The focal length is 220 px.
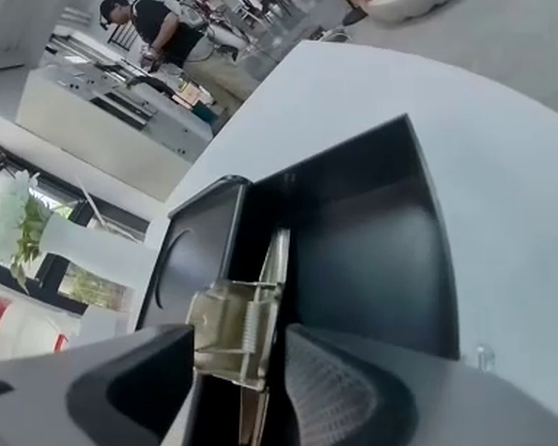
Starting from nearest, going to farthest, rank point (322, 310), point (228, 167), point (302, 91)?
point (322, 310) → point (302, 91) → point (228, 167)

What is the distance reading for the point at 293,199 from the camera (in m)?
0.178

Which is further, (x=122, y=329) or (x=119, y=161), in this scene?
(x=119, y=161)

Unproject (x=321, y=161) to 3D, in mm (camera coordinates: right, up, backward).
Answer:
(29, 41, -144)

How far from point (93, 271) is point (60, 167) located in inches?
60.86

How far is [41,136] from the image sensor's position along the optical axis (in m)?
0.902

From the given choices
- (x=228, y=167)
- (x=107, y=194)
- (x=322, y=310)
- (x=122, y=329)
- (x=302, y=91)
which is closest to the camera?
(x=322, y=310)

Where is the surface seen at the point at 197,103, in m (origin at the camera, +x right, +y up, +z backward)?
(-1.016, 1.583, -2.501)

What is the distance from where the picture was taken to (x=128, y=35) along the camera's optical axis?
3.745m

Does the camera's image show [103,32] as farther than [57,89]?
Yes

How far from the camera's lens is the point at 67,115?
916mm

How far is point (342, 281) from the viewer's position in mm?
149

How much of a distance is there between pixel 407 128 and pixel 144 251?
441mm

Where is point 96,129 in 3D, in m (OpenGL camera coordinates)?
(-1.179, 0.631, -1.058)

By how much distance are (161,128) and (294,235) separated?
178.9 centimetres

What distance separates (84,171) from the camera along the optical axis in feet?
3.894

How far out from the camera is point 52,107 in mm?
840

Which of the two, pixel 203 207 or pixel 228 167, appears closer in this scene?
pixel 203 207

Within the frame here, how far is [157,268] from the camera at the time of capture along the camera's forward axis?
21.9 cm

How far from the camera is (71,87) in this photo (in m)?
0.876

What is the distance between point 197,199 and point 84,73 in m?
2.071

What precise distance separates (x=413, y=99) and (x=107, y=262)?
0.499 metres

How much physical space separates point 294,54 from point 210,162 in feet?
1.031
